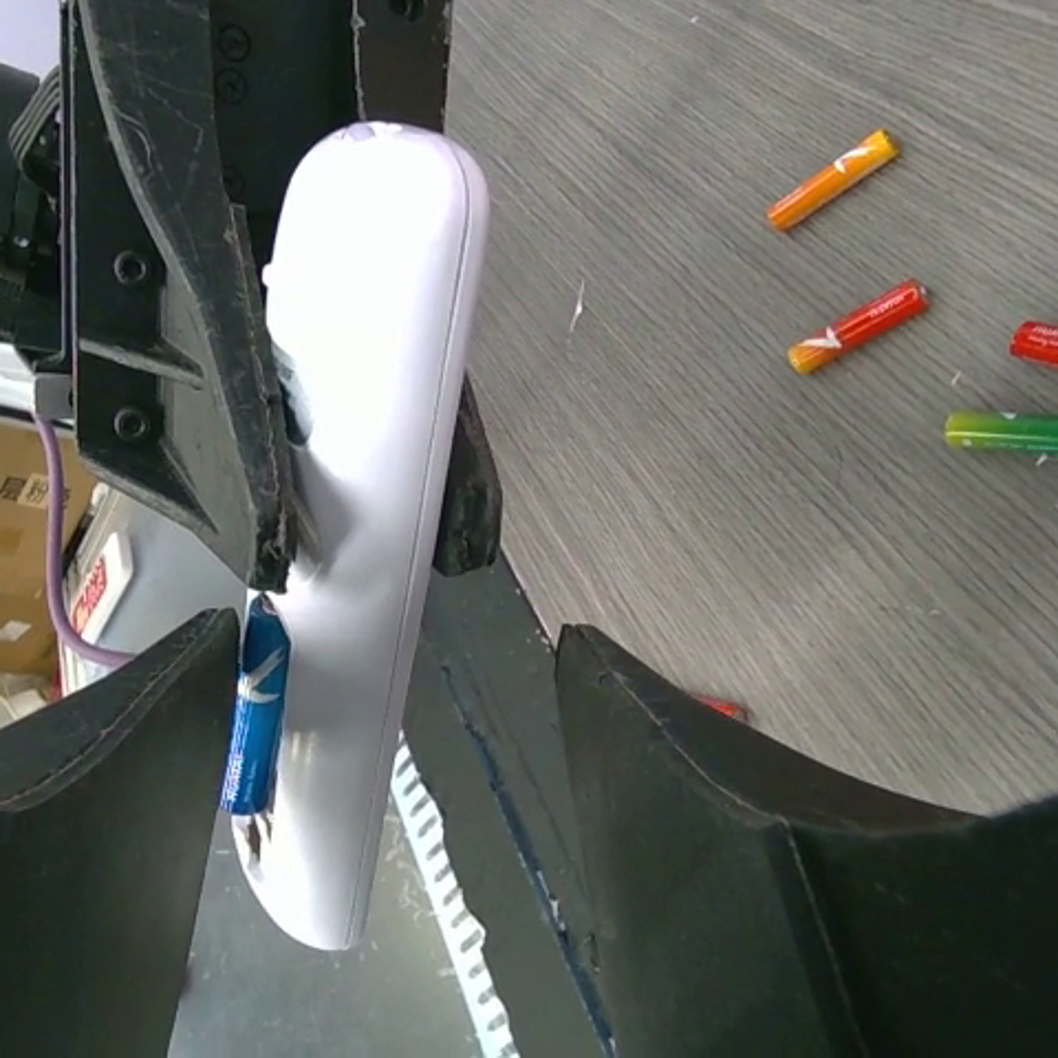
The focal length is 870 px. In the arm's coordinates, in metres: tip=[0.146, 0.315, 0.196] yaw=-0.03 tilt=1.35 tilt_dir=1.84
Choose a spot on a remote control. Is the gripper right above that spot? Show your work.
Remote control: at (364, 549)
Where the gripper would land: (394, 632)
Error right in the picture: about 0.023 m (measured in the arm's xy plane; from this camera angle, the point appears left of the landing spot)
Error up in the picture: about 0.005 m
Picture right, in the arm's axes = (cos(yaw), sin(yaw)) = (cos(-0.03), sin(-0.03)) = (1.000, -0.030)
Picture up, in the arm's axes = (-sin(yaw), cos(yaw)) = (0.030, 1.000)
Move = error right * picture right + error up * picture up = 0.023 * (1.000, -0.030) + 0.005 * (0.030, 1.000) = (0.023, 0.004) m
New position = tip + move = (0.146, 0.315) + (0.023, 0.004) = (0.169, 0.319) m
Distance to move = sqrt(0.023^2 + 0.004^2) = 0.023 m
Lined up (within 0.02 m)? 0.023 >= 0.02, so no
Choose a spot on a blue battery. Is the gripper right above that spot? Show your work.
Blue battery: at (263, 710)
Where the gripper would land: (394, 632)
Error right in the picture: about -0.011 m
Error up in the picture: about -0.013 m
Picture right, in the arm's axes = (cos(yaw), sin(yaw)) = (cos(-0.03), sin(-0.03)) = (1.000, -0.030)
Picture up, in the arm's axes = (-sin(yaw), cos(yaw)) = (0.030, 1.000)
Move = error right * picture right + error up * picture up = -0.011 * (1.000, -0.030) + (-0.013) * (0.030, 1.000) = (-0.011, -0.013) m
New position = tip + move = (0.146, 0.315) + (-0.011, -0.013) = (0.135, 0.302) m
Distance to move = sqrt((-0.011)^2 + (-0.013)^2) = 0.017 m
Lined up (within 0.02 m)? 0.017 < 0.02, so yes
